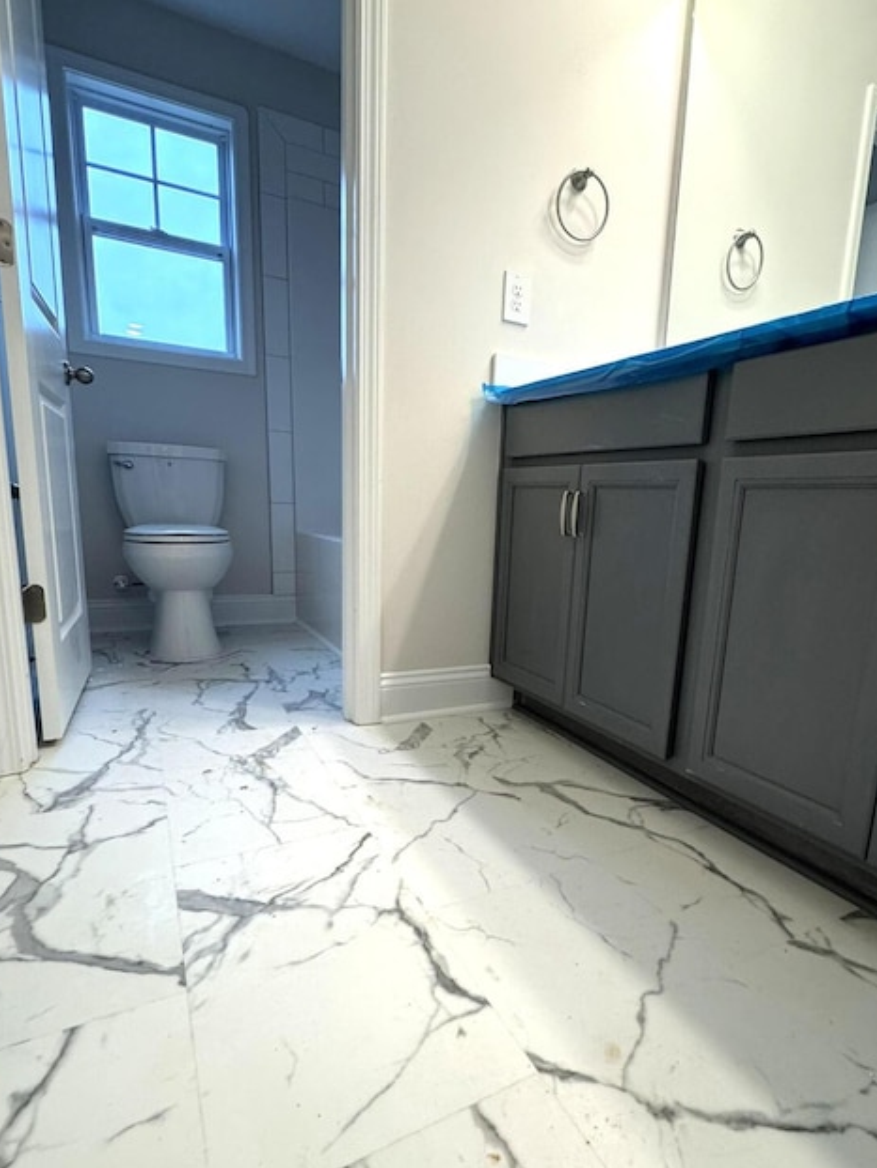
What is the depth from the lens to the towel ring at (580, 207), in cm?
160.9
